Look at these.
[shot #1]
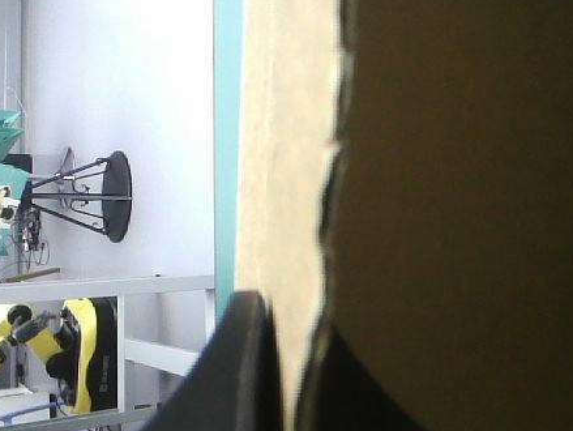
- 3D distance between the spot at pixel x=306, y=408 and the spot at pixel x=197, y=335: 275 cm
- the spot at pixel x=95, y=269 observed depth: 368 cm
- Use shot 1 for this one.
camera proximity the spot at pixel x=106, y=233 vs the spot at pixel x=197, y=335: The spot at pixel x=197, y=335
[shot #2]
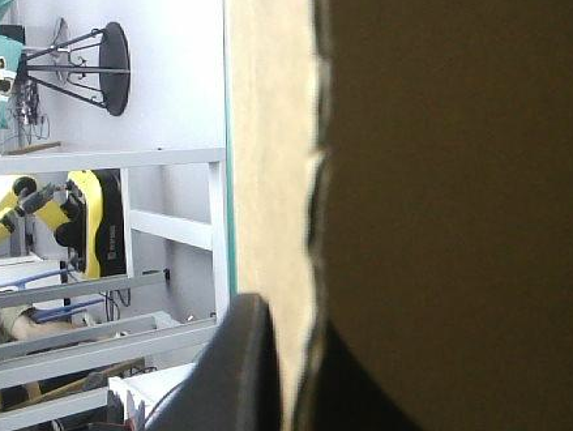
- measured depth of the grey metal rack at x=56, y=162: 196 cm
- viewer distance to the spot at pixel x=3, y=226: 327 cm
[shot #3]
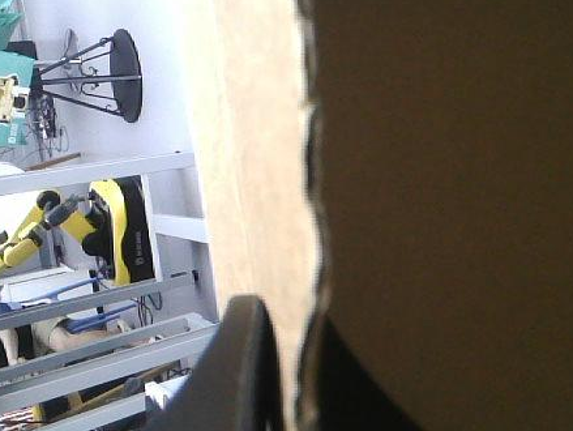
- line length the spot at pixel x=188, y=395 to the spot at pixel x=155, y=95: 316 cm
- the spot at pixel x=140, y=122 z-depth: 333 cm
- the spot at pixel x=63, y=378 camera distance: 189 cm
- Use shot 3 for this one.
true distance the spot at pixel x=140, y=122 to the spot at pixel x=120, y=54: 39 cm
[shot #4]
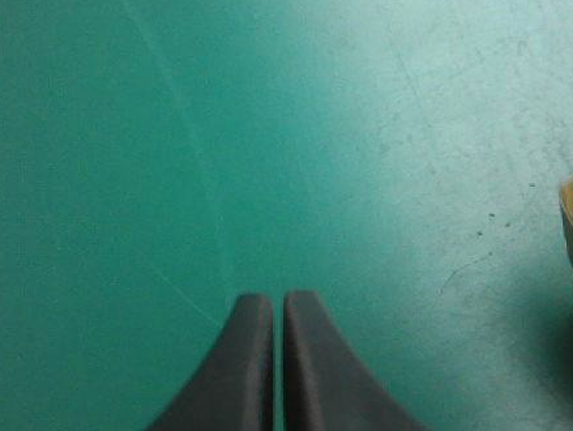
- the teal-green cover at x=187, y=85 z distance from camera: 46 cm
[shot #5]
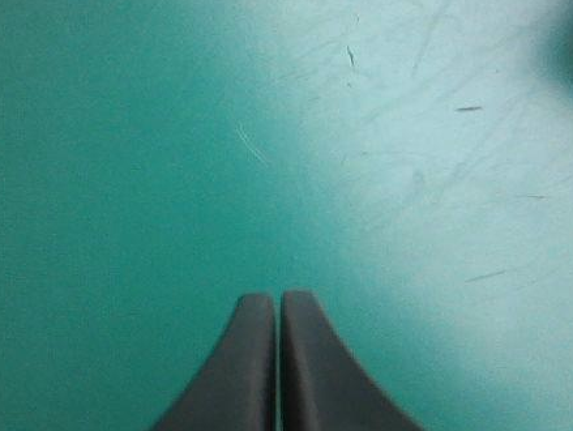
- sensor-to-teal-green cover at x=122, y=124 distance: 26 cm
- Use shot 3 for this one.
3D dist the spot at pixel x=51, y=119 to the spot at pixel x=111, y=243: 145 cm
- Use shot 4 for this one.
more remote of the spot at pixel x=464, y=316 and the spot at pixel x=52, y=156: The spot at pixel x=52, y=156
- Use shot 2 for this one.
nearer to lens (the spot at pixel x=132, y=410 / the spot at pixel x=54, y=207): The spot at pixel x=132, y=410
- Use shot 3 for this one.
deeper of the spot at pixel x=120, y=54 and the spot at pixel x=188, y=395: The spot at pixel x=120, y=54
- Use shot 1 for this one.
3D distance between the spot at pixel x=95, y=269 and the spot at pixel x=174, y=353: 116 cm
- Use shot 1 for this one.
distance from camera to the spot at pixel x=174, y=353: 273 cm
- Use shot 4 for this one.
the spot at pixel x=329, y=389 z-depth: 8 cm
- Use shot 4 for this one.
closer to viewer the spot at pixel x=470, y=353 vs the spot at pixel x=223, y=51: The spot at pixel x=470, y=353
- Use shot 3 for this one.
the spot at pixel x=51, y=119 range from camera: 433 cm
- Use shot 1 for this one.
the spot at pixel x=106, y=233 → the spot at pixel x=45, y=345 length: 65 cm
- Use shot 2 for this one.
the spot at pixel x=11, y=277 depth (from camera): 361 cm
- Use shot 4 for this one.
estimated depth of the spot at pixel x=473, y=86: 42 cm
